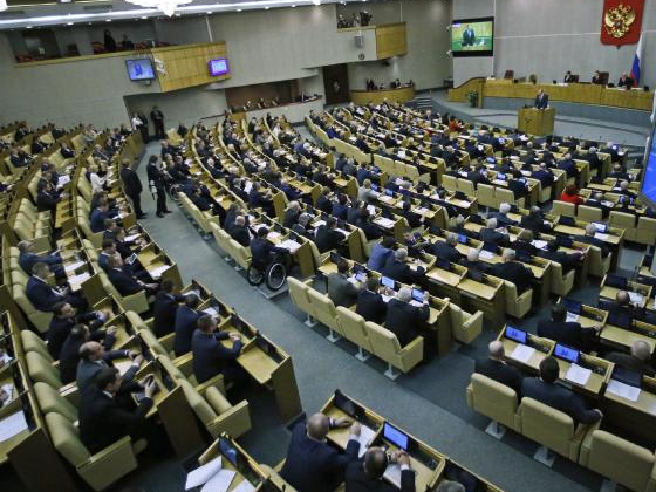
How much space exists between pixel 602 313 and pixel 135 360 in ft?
17.9

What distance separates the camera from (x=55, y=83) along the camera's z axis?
1911cm

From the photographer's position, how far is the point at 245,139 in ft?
54.0

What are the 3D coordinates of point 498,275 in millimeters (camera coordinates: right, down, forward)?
(2438, 413, 6261)

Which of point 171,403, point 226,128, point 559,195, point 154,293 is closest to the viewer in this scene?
point 171,403

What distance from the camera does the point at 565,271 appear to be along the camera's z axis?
635 centimetres

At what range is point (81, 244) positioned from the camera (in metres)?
8.38

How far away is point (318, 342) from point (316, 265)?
1.57m

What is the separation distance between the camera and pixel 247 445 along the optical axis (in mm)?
4958

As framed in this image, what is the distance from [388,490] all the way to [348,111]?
18.2 m

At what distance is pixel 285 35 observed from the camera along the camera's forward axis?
2188 centimetres

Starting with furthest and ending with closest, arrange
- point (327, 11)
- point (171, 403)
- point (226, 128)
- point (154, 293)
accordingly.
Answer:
point (327, 11) → point (226, 128) → point (154, 293) → point (171, 403)

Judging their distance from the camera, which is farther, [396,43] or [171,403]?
[396,43]

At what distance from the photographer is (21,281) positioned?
7049 mm

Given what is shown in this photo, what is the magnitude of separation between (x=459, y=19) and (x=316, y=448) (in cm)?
2287

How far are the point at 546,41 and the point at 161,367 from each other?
19.9 m

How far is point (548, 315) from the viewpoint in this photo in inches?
242

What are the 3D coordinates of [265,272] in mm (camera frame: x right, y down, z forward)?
(-1037, 432, 7797)

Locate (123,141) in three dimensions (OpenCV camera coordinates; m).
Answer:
(-7.37, -3.86, 16.79)

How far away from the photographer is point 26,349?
549cm

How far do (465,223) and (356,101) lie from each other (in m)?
18.6

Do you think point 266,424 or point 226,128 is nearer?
point 266,424

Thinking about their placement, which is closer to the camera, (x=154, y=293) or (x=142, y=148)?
(x=154, y=293)
